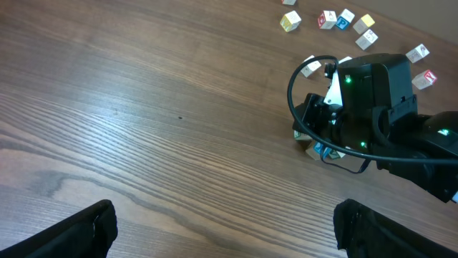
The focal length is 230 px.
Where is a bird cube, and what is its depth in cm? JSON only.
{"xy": [291, 20], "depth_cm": 52.2}
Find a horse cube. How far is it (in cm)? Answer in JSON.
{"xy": [368, 39], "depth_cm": 55.1}
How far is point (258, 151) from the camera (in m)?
0.45
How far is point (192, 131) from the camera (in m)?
0.44
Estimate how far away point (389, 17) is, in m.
0.62
